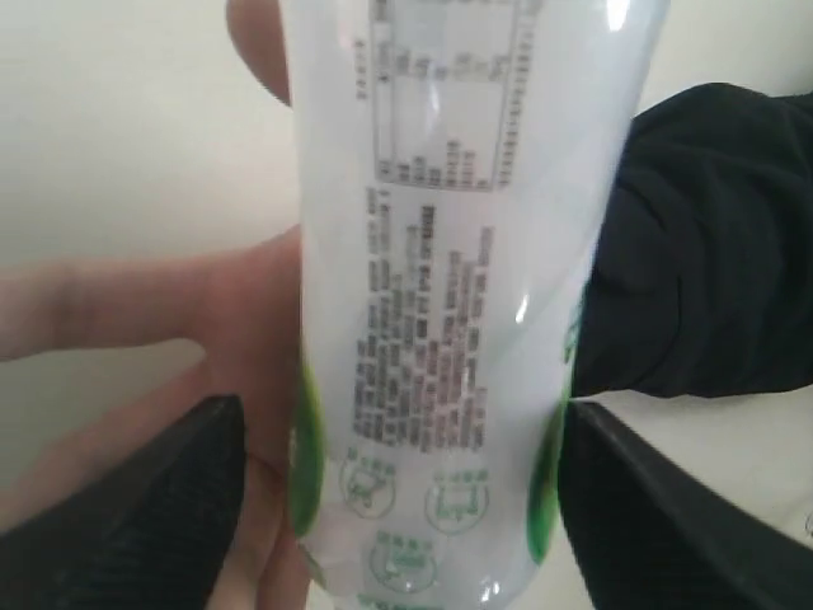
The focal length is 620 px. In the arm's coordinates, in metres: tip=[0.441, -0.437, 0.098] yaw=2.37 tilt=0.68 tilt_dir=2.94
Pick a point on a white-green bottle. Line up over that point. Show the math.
White-green bottle: pixel (404, 520)
Going straight down, the gripper lands at: (412, 443)
Error right in the picture ≈ -0.011 m
Error up in the picture ≈ -0.007 m
Picture right, in the arm's axes = (cos(yaw), sin(yaw)) = (cos(2.37), sin(2.37)) = (-0.717, 0.697)
Picture up, in the arm's axes = (-sin(yaw), cos(yaw)) = (-0.697, -0.717)
Move = error right × picture right + error up × picture up = -0.011 × (-0.717, 0.697) + (-0.007) × (-0.697, -0.717) = (0.013, -0.003) m
Goal = tip + move = (0.441, -0.437) + (0.013, -0.003) = (0.454, -0.440) m
Length of the move = √(0.013² + (-0.003)²) = 0.013 m
Lined up before moving (within 0.02 m)? 0.013 < 0.02, so yes
